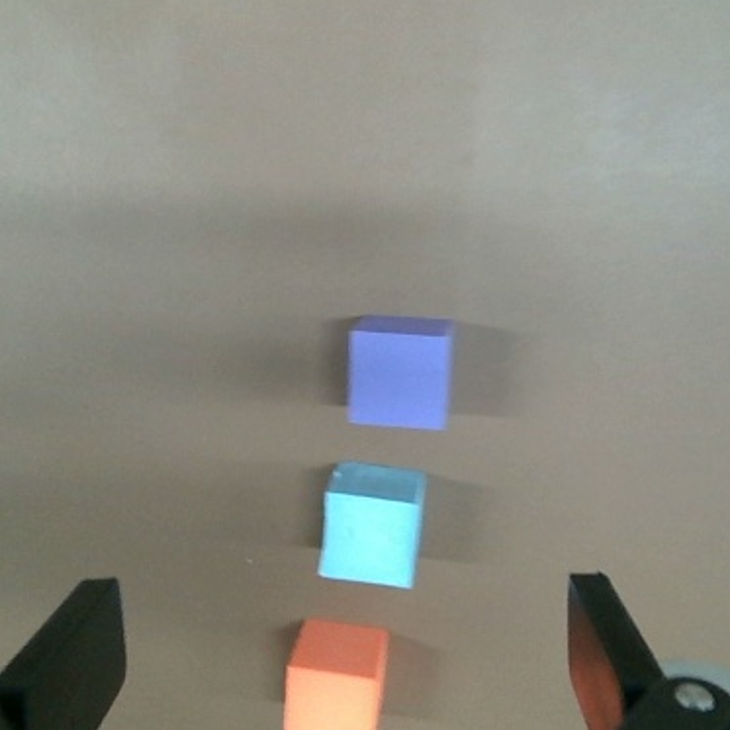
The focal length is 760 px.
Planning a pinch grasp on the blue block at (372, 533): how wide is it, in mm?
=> 61 mm
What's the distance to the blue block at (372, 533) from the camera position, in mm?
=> 492 mm
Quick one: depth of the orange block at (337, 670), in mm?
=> 523 mm
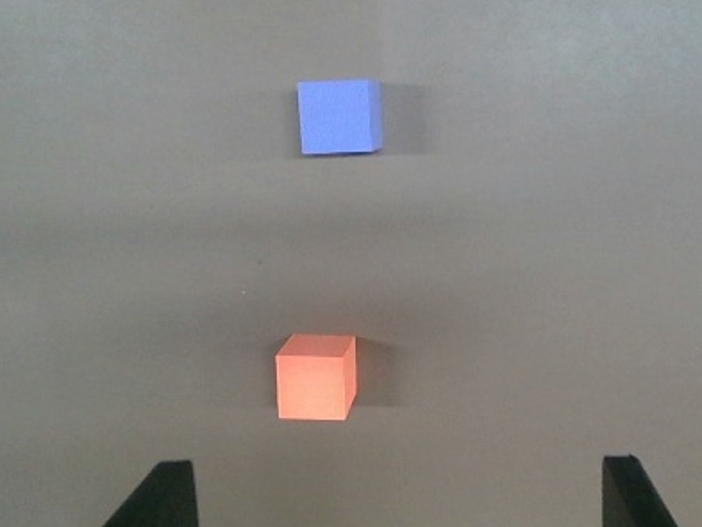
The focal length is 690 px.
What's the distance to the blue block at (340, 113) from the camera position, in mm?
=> 581 mm
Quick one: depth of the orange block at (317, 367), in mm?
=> 624 mm
